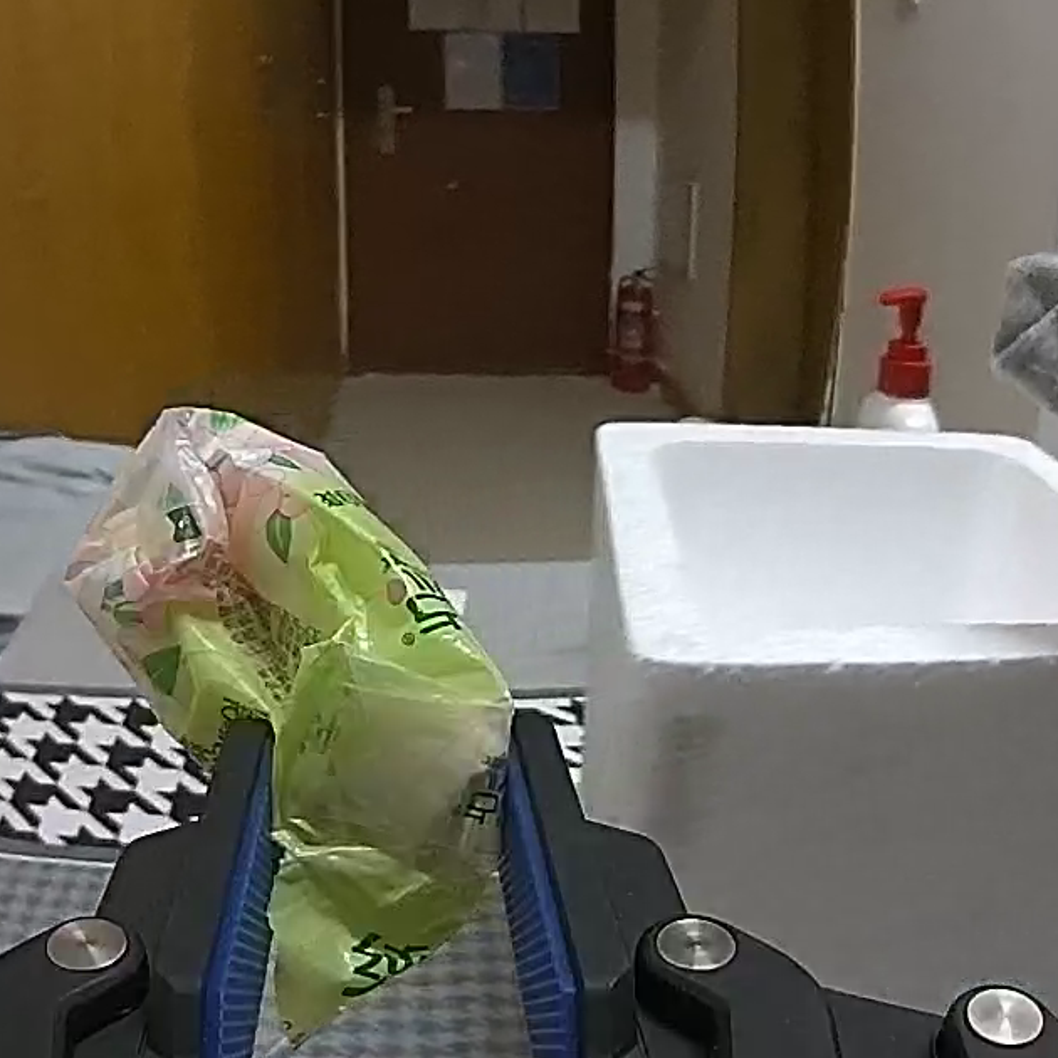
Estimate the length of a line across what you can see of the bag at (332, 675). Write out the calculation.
True size: about 3.7 cm
Endpoints: (186, 747), (461, 612)
Apparent size = sqrt((461 - 186)^2 + (747 - 612)^2) = 306 px
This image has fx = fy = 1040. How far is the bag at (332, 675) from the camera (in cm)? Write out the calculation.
Distance = focal length * true size / apparent size = 1040 * 3.7 / 306 = 12.6 cm
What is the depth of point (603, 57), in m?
3.677
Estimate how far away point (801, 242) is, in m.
2.726
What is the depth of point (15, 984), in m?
0.070
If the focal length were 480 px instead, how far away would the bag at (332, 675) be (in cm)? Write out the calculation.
Distance = focal length * true size / apparent size = 480 * 3.7 / 306 = 5.8 cm
